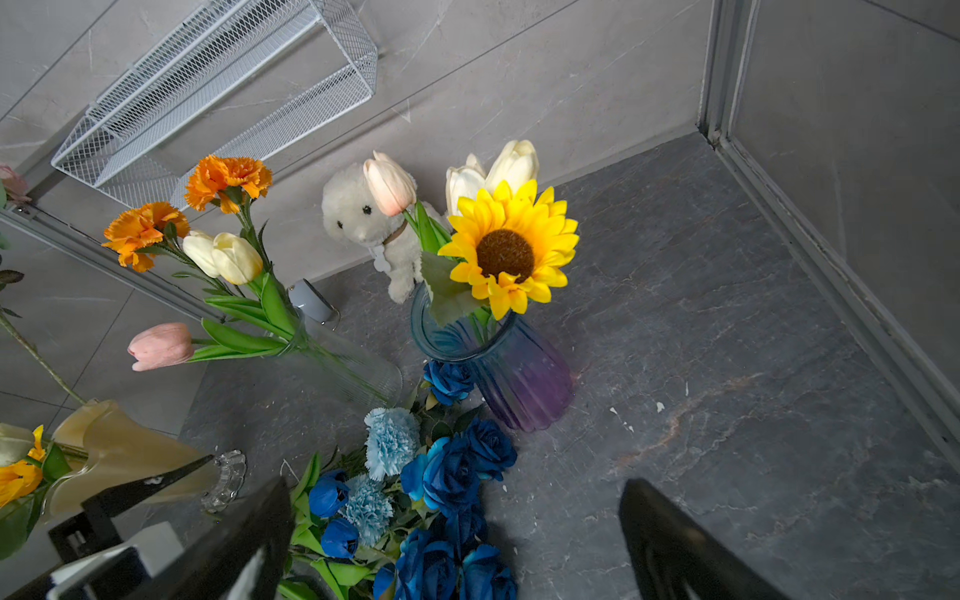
How far past the fingertips, in the pointing direction, is the pale blue carnation at [391, 442] in cm? Return JSON.
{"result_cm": 21.1}
Tell me the gap between the fingertips and the purple-blue vase. I need it in cm. Return JSON.
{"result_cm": 22.1}
Camera distance of the blue rose at [495, 455] in cm? Return JSON.
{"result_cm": 37.2}
teleop check: sideways distance from claw to the blue rose at [495, 455] in cm? Return JSON. Positive means right.
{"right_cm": 3.4}
how much left or right till im lined up with the pale blue carnation at [391, 442]
I need it in cm. Return JSON. Count right as positive.
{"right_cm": -8.3}
